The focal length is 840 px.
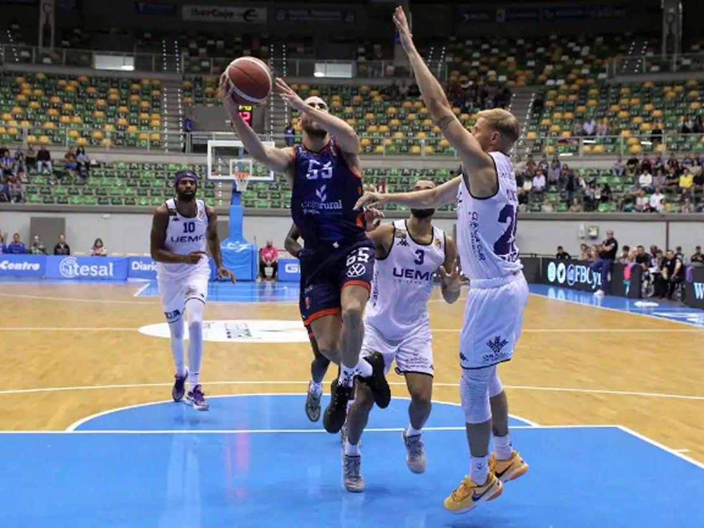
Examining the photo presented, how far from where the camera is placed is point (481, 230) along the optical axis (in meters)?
4.73

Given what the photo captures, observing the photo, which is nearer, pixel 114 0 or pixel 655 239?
pixel 655 239

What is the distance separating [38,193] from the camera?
102ft

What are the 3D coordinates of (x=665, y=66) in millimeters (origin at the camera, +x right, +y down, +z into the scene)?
(13257, -8347, 35204)

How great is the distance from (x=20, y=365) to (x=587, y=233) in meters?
22.9

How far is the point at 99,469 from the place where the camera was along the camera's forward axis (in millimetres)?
5588

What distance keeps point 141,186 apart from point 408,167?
33.9 ft

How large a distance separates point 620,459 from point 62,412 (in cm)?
482

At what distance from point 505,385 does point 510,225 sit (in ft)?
16.0

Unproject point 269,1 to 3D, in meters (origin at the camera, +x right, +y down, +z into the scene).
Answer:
(-4.36, -13.94, 44.48)

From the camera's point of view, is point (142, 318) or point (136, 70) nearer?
point (142, 318)

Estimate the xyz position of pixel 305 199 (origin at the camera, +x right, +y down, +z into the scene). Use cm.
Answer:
(-32, -45, 580)

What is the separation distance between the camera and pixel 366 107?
1480 inches

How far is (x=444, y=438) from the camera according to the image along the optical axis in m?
6.72

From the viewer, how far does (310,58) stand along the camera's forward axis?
41.9m

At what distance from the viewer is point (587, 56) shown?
1606 inches

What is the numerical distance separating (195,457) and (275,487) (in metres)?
0.92

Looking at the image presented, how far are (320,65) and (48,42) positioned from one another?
528 inches

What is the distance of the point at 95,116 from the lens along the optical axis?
118 ft

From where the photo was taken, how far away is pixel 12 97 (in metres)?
35.8

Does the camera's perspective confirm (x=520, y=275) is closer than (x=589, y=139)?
Yes

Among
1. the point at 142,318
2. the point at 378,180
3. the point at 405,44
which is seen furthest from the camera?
the point at 378,180

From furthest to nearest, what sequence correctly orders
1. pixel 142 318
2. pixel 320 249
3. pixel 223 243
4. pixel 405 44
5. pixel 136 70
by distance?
1. pixel 136 70
2. pixel 223 243
3. pixel 142 318
4. pixel 320 249
5. pixel 405 44
